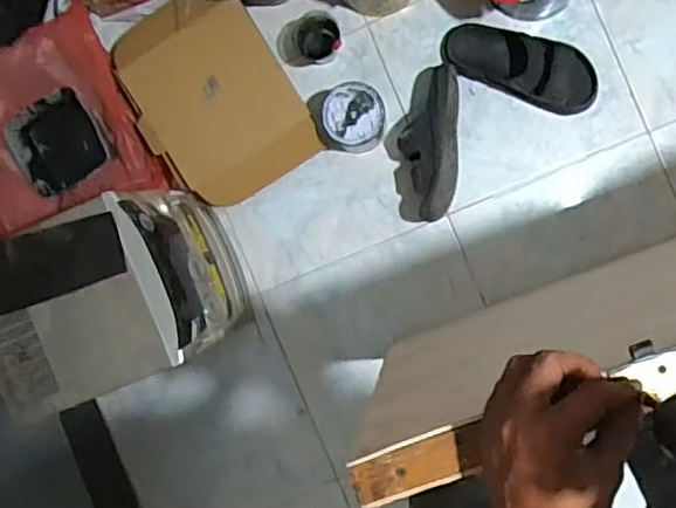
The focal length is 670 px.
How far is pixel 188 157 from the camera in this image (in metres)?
1.24

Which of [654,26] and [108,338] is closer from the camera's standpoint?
[108,338]

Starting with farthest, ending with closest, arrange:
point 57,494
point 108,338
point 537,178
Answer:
point 537,178, point 57,494, point 108,338

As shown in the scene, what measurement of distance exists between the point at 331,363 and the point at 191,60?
2.090 feet

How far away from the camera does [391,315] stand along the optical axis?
4.316 ft

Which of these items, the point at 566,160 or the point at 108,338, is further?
the point at 566,160

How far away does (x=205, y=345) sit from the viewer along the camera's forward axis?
3.485ft

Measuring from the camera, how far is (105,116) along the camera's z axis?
126.2cm

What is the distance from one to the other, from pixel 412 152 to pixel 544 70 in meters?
0.28

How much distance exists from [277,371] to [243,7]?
69.5 cm

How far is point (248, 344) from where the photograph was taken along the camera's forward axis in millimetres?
1327

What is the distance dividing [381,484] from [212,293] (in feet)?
2.21

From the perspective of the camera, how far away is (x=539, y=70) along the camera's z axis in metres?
1.20

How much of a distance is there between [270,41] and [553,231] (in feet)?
2.15

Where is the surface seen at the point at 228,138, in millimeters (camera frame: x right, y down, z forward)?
(-206, -217, 1259)

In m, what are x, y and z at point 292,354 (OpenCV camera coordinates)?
(-0.090, 0.200, 1.336)

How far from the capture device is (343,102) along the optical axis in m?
1.18

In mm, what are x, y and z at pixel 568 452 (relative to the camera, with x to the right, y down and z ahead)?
(143, 123, 415)

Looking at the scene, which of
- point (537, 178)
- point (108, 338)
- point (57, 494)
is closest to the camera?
point (108, 338)

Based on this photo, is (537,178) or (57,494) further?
(537,178)

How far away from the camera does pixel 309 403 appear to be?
52.84 inches

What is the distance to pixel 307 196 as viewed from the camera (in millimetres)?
1312

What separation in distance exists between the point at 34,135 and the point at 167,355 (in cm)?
57.6
